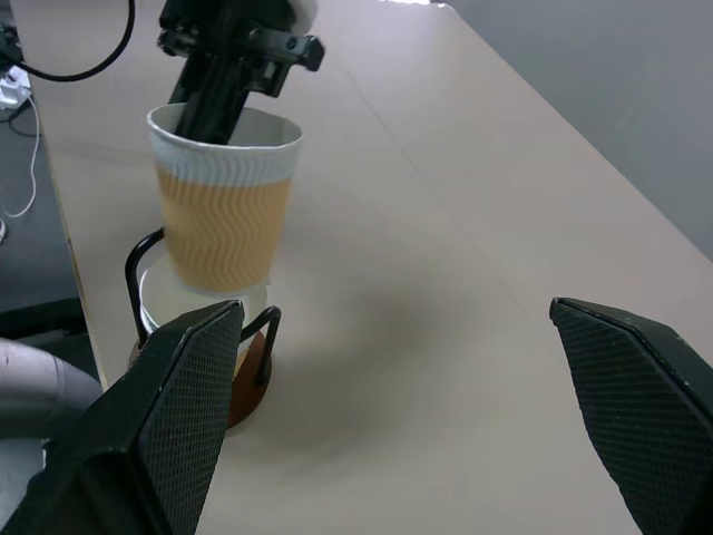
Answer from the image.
(1) quick q: the spot at column 372, row 158 under 410 mm from the cam?
Solution: no
(2) how far away is the spot at column 676, row 508 from the spot at column 372, row 158
No need to be exact.
Solution: approximately 512 mm
(3) Estimate the real-world distance between the spot at column 262, row 271 and the spot at column 89, row 239. No need to be exact.
Solution: approximately 218 mm
(4) Tell me how far into the scene the spot at column 262, row 271 sits, measured from the camera. No need to be exact.
Solution: approximately 253 mm
(5) Now find how far the spot at column 215, row 133 is from the spot at column 499, row 225. No need to be exact.
Solution: approximately 406 mm
(6) Say which is nearer to the lens: the spot at column 215, row 133 or the spot at column 499, row 225.
Solution: the spot at column 215, row 133
